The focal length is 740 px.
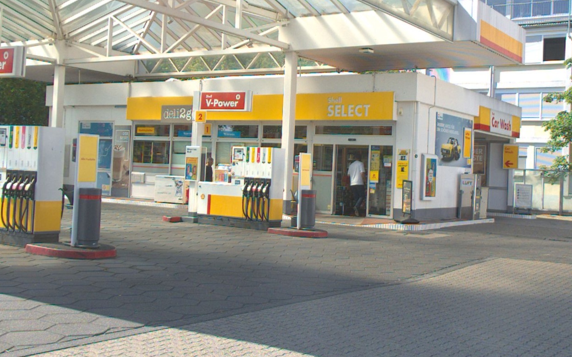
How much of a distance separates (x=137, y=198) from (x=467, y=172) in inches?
464

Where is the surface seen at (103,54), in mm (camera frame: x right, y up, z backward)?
(-7568, 4911, -30624)

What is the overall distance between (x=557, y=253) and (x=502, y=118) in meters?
13.2

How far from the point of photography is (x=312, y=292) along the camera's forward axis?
9.34 meters

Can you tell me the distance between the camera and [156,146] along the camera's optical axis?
29422 mm

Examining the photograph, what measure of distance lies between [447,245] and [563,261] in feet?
9.21

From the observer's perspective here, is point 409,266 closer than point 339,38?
Yes

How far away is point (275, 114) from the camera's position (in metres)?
24.1

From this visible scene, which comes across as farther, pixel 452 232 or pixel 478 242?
pixel 452 232

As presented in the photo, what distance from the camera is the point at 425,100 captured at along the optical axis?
2191 centimetres

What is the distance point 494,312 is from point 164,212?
48.1ft

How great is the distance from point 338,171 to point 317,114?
222 inches

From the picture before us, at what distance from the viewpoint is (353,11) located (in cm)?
2186

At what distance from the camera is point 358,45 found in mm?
21483

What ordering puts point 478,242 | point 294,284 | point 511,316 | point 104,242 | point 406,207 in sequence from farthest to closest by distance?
point 406,207 → point 478,242 → point 104,242 → point 294,284 → point 511,316

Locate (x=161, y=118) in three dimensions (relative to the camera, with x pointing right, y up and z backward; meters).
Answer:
(-4.56, 2.10, -26.94)

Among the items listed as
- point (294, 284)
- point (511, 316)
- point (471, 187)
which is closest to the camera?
point (511, 316)

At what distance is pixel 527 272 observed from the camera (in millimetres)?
12244

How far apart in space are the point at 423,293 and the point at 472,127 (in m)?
17.3

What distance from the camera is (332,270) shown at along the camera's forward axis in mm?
11845

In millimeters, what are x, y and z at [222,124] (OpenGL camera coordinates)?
(-2207, 1809, -25760)

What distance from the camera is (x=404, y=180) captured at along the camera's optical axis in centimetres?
2168

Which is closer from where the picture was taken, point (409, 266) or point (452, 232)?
point (409, 266)
